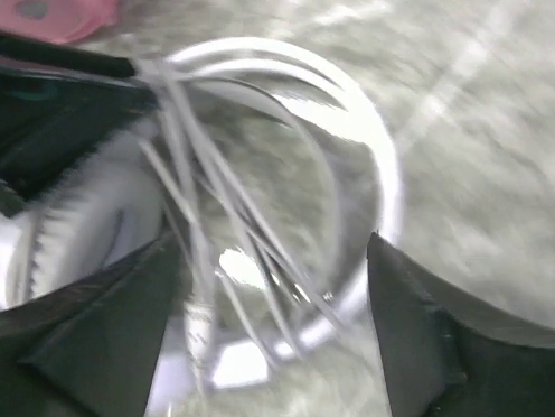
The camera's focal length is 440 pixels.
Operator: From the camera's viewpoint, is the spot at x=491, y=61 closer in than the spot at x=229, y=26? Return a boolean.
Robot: true
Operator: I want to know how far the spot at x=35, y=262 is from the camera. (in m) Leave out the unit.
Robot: 0.207
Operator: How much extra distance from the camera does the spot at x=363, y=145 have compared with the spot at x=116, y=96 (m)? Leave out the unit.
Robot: 0.042
